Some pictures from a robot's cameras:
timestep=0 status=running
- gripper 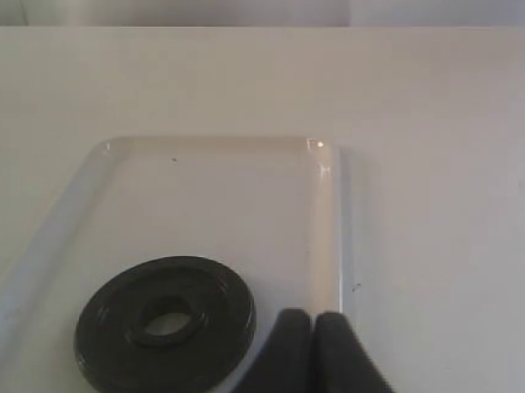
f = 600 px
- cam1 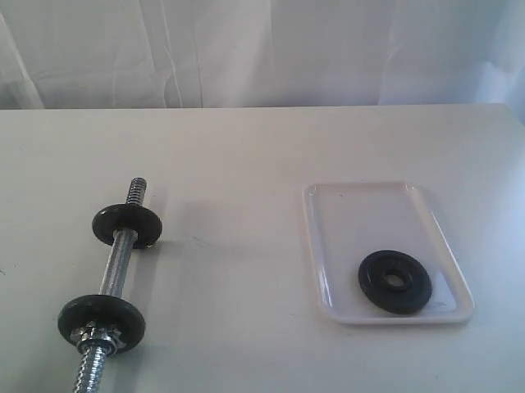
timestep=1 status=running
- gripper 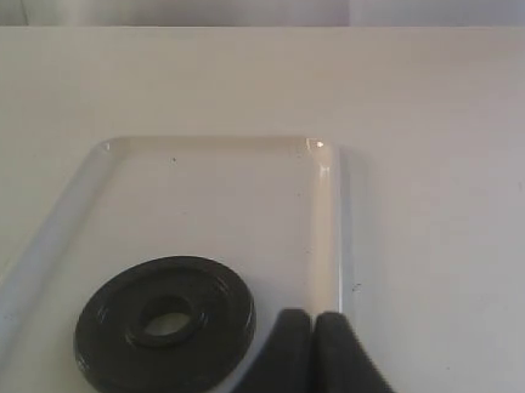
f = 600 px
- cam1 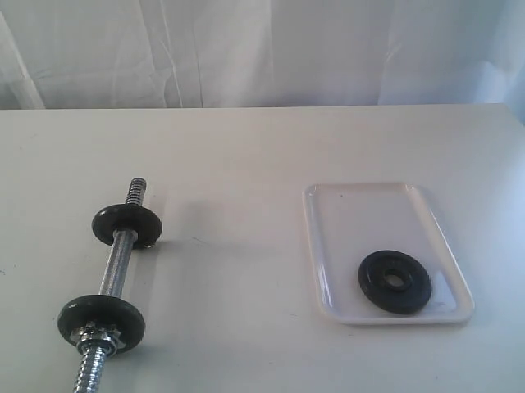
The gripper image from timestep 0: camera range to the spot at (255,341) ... 33 cm.
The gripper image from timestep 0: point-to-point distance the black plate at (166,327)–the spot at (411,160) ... 23 cm.
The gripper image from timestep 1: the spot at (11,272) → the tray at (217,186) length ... 15 cm.
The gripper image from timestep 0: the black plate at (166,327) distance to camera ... 34 cm.
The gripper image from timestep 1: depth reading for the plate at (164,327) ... 34 cm.
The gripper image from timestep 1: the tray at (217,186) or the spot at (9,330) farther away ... The tray at (217,186).
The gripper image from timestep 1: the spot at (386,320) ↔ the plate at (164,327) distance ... 12 cm.
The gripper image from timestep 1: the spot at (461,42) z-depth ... 63 cm.
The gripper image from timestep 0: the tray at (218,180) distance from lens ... 46 cm.
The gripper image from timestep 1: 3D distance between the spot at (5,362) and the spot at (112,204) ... 14 cm.
